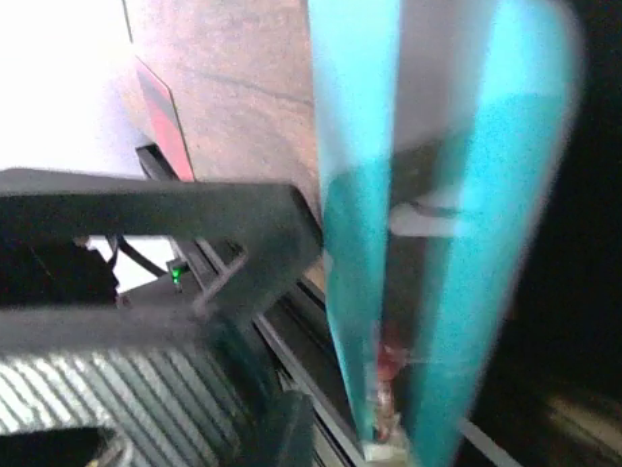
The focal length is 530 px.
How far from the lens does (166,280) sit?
0.294 metres

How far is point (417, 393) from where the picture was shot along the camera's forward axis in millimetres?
77

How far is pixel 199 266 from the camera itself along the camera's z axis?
27.3 cm

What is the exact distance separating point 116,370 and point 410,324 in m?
0.037

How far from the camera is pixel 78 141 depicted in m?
0.521

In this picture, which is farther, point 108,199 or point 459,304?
point 108,199

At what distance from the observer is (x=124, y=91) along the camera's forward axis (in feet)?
1.323

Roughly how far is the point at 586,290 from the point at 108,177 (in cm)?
9.6

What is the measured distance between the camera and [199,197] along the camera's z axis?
0.333 ft

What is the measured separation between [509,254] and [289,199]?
5.5 cm

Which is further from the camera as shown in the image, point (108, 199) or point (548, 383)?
point (108, 199)

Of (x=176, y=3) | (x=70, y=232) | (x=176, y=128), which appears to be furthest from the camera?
(x=176, y=128)

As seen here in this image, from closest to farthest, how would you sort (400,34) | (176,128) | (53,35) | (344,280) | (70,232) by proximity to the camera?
(400,34) < (344,280) < (70,232) < (176,128) < (53,35)

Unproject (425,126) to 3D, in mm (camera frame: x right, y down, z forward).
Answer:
(12, -11, 53)

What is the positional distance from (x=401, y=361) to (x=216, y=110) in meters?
0.100

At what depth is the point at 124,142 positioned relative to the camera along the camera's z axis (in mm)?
537

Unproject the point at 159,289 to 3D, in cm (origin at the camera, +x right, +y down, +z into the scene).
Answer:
(-8.0, 3.0, 28.5)

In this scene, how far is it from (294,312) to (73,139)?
0.431 meters

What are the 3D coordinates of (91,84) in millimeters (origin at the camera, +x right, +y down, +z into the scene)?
(-208, -142, 510)

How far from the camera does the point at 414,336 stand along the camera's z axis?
71 mm

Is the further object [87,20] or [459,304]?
[87,20]

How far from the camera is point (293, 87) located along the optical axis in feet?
0.302
